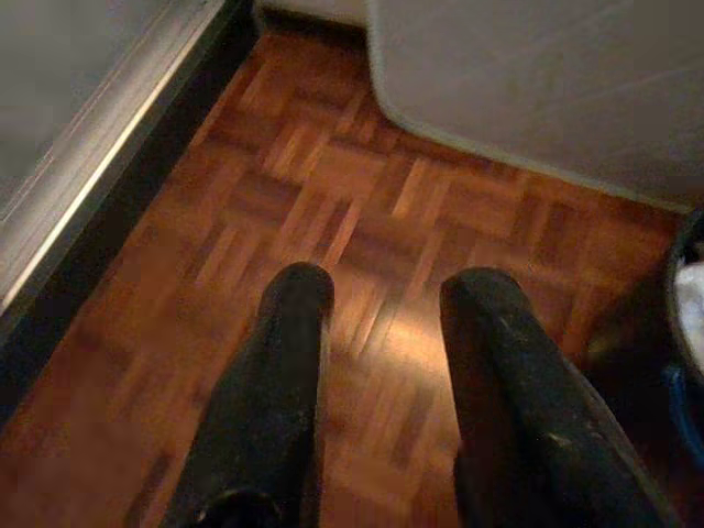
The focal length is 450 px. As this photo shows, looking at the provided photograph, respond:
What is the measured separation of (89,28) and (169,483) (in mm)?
695

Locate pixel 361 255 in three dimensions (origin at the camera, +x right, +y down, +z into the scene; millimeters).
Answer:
(10, -15, 723)

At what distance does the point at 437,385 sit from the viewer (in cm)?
64.0

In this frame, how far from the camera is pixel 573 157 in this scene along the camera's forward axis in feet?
2.238

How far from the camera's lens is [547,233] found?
697mm

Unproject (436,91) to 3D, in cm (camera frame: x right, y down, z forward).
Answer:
(12.5, -26.6, 68.2)

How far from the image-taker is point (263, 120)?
2.744ft

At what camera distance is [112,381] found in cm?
69.4

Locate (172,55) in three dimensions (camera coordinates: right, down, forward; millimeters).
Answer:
(-324, -372, 783)

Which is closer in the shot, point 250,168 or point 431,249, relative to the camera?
point 431,249

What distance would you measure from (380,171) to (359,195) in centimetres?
5.8

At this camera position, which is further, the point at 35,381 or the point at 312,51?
the point at 312,51

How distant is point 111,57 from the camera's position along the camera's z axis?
731 mm

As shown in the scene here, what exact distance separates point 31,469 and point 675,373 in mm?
837

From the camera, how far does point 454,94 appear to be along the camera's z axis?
2.200 feet

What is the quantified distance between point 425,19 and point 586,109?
0.810 feet

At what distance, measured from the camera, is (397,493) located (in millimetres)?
600

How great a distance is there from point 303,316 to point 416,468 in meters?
0.601

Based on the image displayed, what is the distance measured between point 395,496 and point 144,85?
30.22 inches

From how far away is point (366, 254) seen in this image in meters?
0.723
